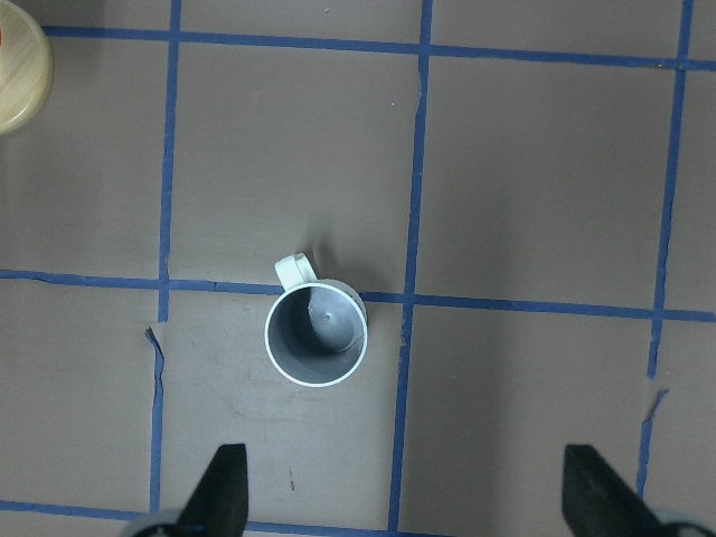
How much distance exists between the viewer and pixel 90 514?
0.54 meters

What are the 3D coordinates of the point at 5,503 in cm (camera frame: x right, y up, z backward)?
(-37.6, -24.4, -53.8)

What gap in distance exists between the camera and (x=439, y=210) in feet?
1.63

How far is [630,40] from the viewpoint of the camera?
472 millimetres

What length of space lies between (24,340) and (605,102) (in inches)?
24.08

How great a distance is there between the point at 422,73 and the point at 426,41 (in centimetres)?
2.8

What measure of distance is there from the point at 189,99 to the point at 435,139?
0.23 metres

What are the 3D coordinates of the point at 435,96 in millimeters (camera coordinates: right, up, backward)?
(63, 159, -484)

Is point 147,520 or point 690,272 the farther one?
point 147,520

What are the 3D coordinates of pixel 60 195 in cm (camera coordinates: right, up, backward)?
(-29.5, 7.1, -50.3)

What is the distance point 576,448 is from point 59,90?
1.763 feet

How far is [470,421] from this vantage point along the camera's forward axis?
52.5cm

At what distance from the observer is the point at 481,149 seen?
19.26 inches

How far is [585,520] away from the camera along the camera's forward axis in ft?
0.42

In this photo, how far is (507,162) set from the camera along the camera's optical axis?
490mm

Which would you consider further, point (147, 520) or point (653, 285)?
point (147, 520)

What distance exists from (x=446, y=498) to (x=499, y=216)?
0.957 ft

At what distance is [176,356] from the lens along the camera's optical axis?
0.53 metres

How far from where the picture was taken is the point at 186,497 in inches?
21.36

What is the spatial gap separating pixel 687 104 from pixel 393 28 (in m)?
0.28

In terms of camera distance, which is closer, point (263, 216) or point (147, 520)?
point (263, 216)
